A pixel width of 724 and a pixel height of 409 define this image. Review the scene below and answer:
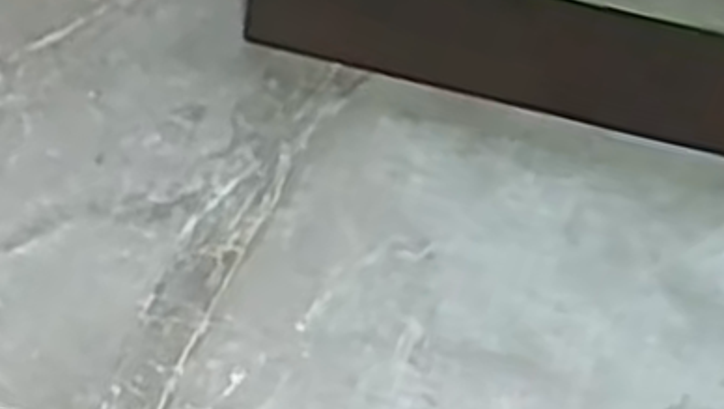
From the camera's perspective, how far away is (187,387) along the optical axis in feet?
1.20

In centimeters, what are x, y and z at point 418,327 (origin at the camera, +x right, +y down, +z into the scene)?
(1.6, 3.6, 37.9)

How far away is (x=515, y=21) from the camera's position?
43.0 cm

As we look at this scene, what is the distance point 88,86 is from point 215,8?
51 millimetres

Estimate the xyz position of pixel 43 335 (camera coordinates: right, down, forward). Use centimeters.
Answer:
(-9.1, 3.7, 37.5)

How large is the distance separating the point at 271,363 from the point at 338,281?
33mm

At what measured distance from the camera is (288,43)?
43.5 centimetres

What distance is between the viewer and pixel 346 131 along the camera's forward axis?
417mm

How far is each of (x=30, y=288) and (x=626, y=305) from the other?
0.17 meters

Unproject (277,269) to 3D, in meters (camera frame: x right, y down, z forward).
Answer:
(-0.025, 0.019, 0.388)

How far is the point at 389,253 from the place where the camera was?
392 mm

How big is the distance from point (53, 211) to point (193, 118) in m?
0.05

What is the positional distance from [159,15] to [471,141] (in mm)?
113

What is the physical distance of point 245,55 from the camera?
0.43 m

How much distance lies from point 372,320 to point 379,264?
0.02 meters

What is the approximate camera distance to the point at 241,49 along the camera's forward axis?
43.5 cm

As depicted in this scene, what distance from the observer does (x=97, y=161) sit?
40.9cm

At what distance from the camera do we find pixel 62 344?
373 millimetres
